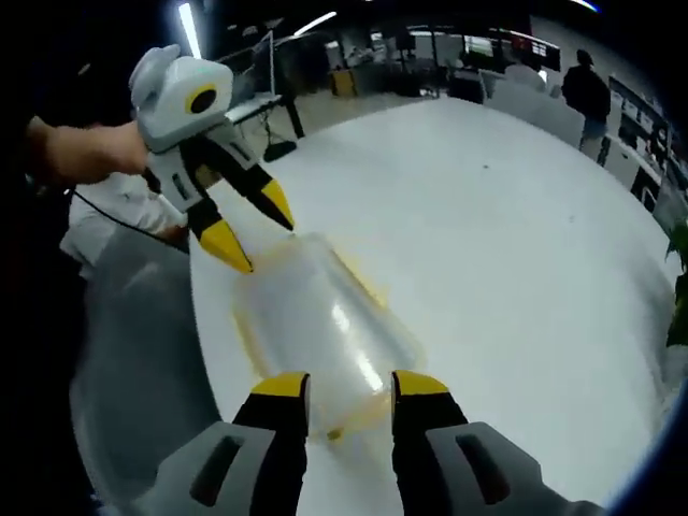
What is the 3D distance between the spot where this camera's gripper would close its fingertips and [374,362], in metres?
0.094

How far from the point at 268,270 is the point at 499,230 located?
34.0cm

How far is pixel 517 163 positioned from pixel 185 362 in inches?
28.74

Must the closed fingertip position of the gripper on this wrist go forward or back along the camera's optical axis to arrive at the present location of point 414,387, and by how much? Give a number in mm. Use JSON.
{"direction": "back", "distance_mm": 40}

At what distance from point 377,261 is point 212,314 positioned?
9.51 inches

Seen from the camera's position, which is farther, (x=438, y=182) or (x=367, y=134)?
(x=367, y=134)

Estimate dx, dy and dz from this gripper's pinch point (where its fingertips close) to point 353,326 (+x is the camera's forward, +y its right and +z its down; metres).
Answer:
(0.110, -0.005, 0.010)

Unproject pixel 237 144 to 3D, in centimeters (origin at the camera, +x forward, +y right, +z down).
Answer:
(17.1, -10.2, -11.2)

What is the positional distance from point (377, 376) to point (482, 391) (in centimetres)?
10.7

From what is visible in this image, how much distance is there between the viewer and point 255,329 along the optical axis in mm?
255

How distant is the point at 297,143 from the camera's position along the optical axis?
606mm

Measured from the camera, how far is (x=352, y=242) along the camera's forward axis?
0.311 metres

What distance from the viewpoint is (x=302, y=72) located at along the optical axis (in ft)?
12.174

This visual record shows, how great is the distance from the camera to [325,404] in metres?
0.193

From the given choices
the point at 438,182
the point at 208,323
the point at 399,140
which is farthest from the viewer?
the point at 399,140

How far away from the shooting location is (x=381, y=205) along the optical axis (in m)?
0.348

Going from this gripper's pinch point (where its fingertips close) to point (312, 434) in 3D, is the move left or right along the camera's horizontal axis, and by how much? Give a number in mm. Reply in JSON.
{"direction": "left", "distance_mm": 45}

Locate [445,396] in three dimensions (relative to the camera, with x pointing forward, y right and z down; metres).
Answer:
(0.076, 0.040, 0.053)

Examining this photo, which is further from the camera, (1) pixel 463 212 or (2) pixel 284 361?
(1) pixel 463 212

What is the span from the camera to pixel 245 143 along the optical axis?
0.178m

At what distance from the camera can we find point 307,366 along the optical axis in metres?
0.220

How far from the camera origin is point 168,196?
0.410ft

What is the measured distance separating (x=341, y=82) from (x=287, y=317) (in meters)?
5.264

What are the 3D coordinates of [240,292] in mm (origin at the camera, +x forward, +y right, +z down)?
(293, -150, 39)

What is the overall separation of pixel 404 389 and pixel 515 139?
74.9 centimetres

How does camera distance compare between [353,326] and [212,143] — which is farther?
[353,326]

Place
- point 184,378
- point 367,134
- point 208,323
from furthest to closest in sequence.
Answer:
point 367,134 > point 208,323 > point 184,378
